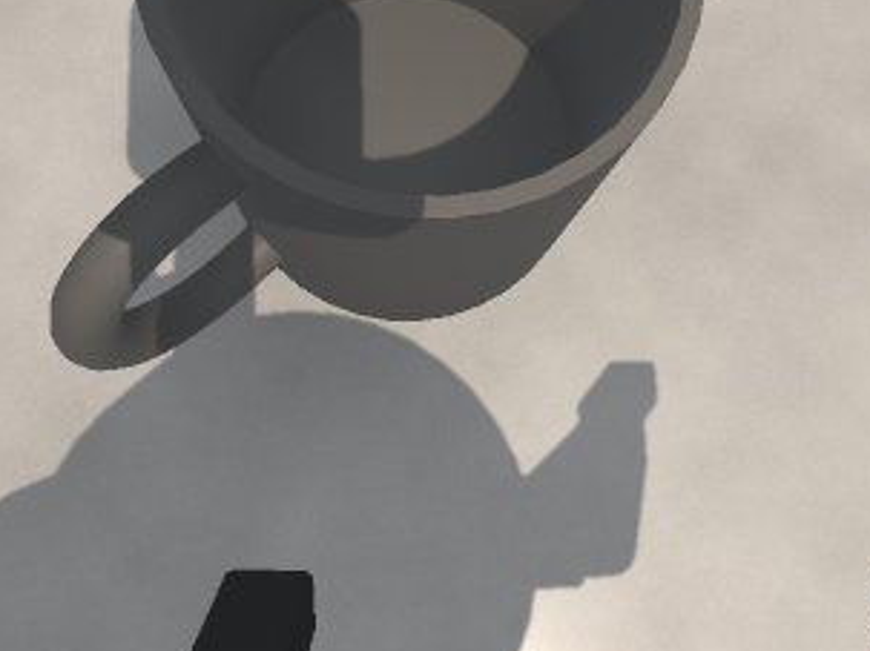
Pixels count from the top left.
How far is the fingertip position from the mug, in meters?
roughly 0.157 meters

Fingertips to point [776, 577]: how far, in meters?
roughly 0.122 meters

